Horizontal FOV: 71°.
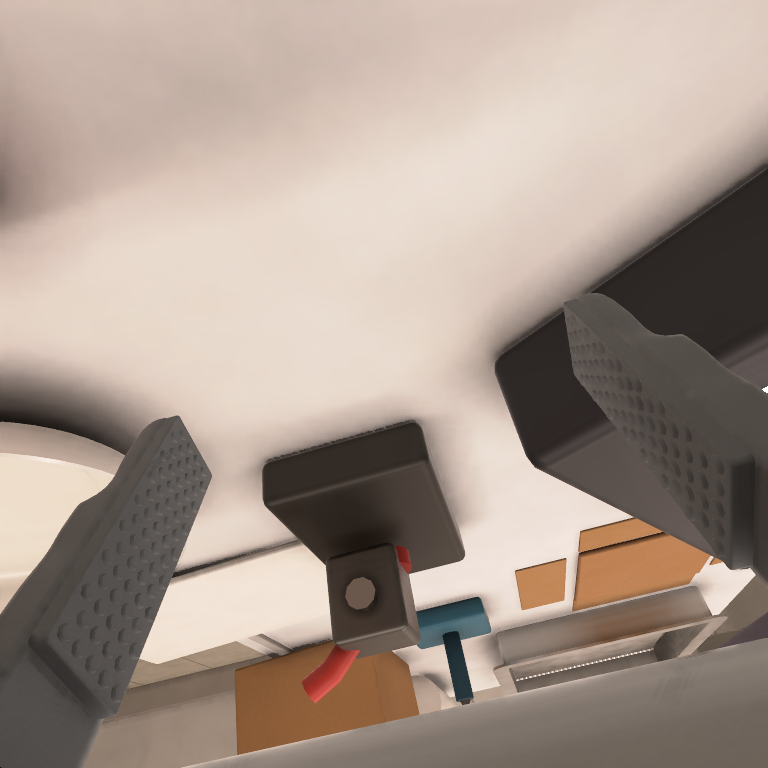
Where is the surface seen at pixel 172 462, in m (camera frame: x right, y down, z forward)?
(-0.054, 0.020, 0.137)

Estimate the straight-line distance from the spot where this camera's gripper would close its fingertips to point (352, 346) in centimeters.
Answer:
19.6

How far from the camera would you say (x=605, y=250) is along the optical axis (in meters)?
0.311

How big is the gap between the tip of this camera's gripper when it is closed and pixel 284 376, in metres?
0.214

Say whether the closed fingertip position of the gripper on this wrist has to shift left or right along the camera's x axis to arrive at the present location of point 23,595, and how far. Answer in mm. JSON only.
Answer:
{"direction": "left", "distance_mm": 61}

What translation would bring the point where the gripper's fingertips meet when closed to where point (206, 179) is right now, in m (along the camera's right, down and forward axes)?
(-0.077, -0.094, 0.095)

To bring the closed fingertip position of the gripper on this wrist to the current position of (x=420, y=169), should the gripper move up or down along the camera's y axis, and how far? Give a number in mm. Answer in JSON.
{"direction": "up", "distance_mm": 104}

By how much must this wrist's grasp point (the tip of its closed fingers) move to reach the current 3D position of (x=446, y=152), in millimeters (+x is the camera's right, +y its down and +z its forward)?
(31, -110, 103)

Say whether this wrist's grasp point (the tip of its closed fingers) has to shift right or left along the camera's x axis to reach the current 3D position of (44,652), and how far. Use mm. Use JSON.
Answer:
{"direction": "left", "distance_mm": 52}

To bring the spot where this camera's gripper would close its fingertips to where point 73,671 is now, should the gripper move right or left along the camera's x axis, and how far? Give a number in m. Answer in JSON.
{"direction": "left", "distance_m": 0.049}

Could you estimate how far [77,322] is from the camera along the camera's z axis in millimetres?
291

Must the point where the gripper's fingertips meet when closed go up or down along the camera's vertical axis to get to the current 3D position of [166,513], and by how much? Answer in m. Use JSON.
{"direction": "down", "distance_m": 0.028}

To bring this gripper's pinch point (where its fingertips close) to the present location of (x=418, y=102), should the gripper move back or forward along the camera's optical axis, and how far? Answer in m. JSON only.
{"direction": "forward", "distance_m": 0.084}

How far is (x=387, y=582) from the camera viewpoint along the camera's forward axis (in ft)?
1.383

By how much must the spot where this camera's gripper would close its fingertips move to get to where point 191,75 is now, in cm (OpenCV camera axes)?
(-7.2, -12.2, 6.2)

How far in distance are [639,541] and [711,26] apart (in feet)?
2.029

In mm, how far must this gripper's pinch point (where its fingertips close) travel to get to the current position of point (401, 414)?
260

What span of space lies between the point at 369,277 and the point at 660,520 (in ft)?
0.959

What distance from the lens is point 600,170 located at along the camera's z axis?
0.270m

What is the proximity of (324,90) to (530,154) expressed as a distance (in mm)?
101
